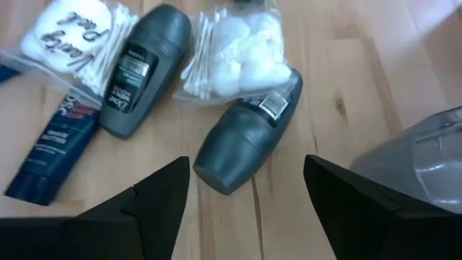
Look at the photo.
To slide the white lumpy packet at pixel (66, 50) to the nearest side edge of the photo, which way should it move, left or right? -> Left.
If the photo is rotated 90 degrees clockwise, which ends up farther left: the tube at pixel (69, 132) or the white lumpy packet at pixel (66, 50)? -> The tube.
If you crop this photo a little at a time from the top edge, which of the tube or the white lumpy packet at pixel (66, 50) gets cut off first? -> The white lumpy packet.
